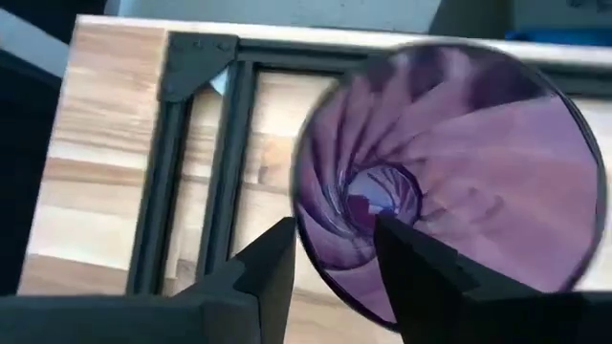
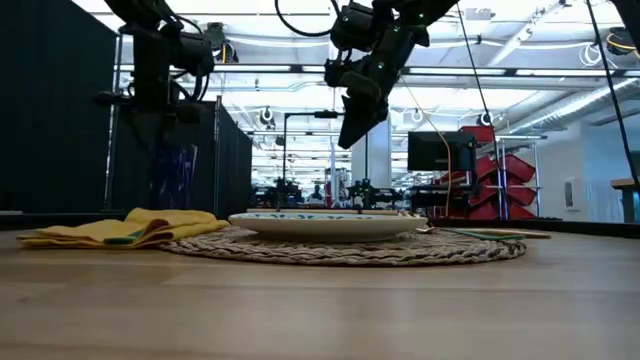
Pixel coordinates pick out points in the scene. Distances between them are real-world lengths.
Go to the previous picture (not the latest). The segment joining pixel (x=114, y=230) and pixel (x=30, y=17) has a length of 45.1 in.
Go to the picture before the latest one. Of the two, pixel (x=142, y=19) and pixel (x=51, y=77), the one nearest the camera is pixel (x=142, y=19).
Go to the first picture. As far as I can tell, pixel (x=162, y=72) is 9.8 in from the camera.
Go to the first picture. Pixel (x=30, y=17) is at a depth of 38.1 in.
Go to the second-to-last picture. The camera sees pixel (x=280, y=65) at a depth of 9.9 in.
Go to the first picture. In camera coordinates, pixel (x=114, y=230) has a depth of 10.1 in.
